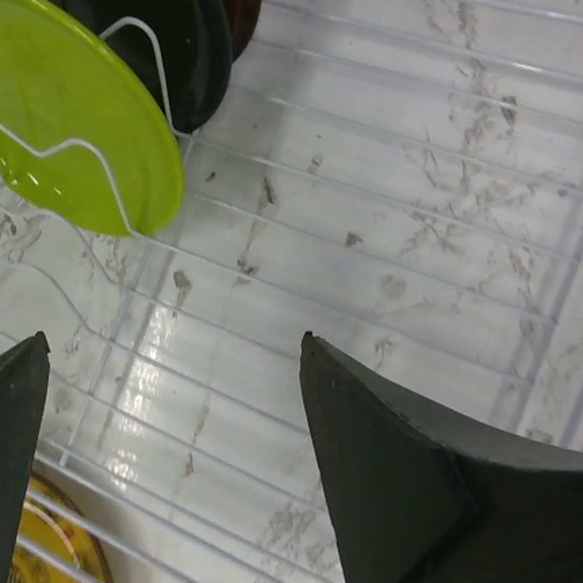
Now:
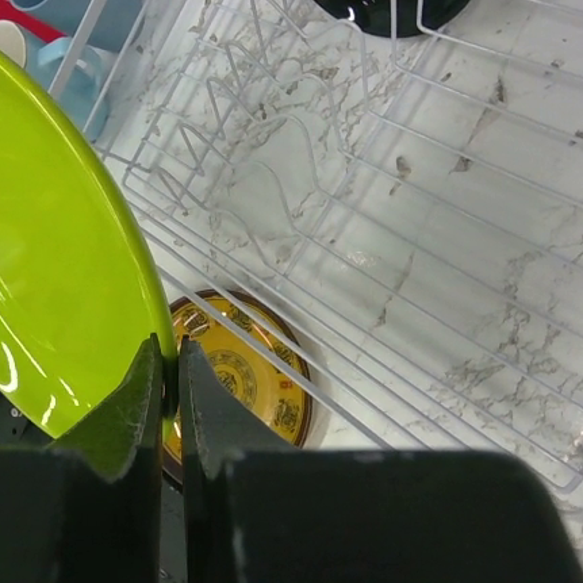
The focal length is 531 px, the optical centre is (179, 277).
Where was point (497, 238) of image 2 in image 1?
[293, 358]
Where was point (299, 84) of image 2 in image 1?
hidden
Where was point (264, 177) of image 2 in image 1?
[25, 306]
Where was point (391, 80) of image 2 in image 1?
hidden
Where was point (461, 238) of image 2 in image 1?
[258, 362]
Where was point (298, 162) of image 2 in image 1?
[62, 286]
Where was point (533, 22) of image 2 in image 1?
[286, 118]
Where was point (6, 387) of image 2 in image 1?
out of view
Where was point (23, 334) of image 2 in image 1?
out of view
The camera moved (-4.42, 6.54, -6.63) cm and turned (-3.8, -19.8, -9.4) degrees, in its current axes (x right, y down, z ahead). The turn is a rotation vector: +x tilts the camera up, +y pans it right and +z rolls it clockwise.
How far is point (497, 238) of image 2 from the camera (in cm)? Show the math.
Same point in image 1: (293, 358)
Lens distortion: small
Without the rotation = (293, 358) rotated by (3.8, 19.8, 9.4) degrees = (491, 367)
Disparity in y = 367 − 238 = 129 px
Pixels from centre = 367 − 277 = 90 px
Depth = (focal length × move down − pixels from centre × move ahead) ÷ disparity = (531 × 6.54 − 90 × (-6.63)) ÷ 129 = (3472.74 − (-596.7)) ÷ 129 = 4069.44 ÷ 129 = 31.5 cm
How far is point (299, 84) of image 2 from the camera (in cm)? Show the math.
Same point in image 1: hidden, so can't triangulate
Depth by eye ≈ 39.4 cm
